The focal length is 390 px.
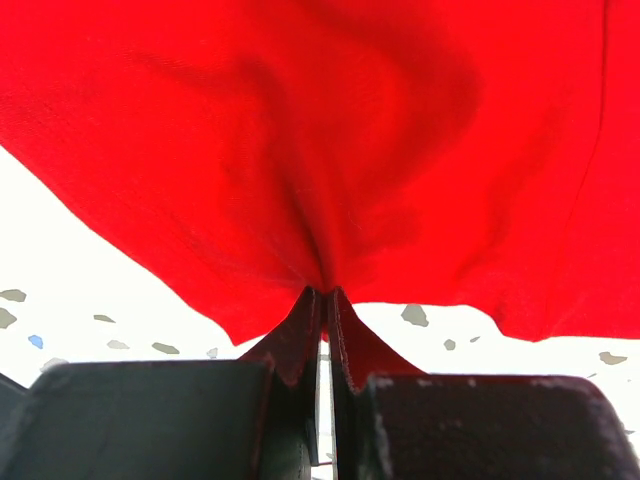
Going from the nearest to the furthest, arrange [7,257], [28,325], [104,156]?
[104,156], [7,257], [28,325]

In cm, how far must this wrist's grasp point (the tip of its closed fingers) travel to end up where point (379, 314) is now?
4.1

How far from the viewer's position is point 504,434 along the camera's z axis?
3.0cm

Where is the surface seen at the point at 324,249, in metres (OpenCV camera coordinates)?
(-0.001, 0.001, 0.149)

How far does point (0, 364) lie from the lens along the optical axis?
0.199 metres

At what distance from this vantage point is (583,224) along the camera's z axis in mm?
149

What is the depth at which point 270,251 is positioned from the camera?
14.9 cm

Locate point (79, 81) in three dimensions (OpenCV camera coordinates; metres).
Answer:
(-0.072, -0.048, 0.113)

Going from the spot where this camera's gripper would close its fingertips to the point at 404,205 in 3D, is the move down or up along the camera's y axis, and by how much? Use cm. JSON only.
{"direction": "up", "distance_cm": 3.2}

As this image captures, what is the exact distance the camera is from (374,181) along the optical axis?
0.446 ft

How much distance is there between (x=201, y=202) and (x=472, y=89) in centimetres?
9.6

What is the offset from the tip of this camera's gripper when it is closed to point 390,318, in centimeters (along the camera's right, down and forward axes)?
(3.0, 1.5, 3.2)

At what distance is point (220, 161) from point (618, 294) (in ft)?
0.579

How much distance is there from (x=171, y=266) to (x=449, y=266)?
0.112 m

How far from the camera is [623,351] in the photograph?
0.672 feet

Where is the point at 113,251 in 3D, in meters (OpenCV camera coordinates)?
(-0.083, 0.002, 0.152)

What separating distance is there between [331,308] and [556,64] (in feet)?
0.316

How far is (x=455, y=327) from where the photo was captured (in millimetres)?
188

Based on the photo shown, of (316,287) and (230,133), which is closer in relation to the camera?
(230,133)

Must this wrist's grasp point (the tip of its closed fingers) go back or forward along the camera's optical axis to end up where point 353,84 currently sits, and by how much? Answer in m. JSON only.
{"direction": "back", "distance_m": 0.033}

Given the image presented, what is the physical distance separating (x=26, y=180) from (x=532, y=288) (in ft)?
0.647

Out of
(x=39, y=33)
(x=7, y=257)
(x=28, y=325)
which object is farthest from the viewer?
(x=28, y=325)

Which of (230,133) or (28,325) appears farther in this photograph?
(28,325)

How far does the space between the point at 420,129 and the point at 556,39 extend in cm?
4.3

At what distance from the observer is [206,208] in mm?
140

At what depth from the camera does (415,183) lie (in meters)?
0.136

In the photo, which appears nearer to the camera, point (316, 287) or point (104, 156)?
point (104, 156)
